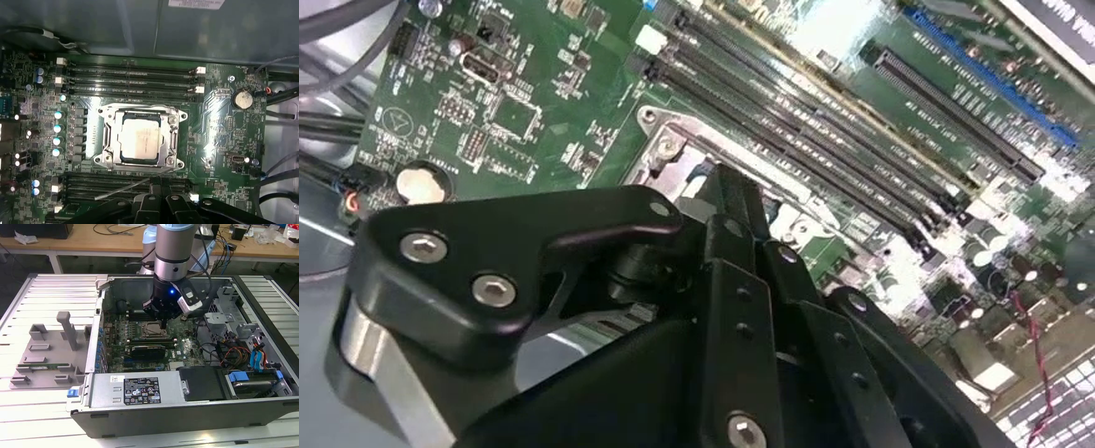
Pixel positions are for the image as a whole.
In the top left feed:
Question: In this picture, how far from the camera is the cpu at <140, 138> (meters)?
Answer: Roughly 0.206 meters from the viewpoint.

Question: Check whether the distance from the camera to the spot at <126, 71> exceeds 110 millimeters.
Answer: Yes

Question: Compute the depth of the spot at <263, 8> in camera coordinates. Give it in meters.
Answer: Roughly 0.105 meters.

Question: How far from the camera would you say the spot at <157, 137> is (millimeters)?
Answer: Somewhere near 206 millimeters.

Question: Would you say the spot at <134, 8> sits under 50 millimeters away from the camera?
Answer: No

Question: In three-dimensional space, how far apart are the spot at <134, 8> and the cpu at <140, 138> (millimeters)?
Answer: It's about 130 millimeters.

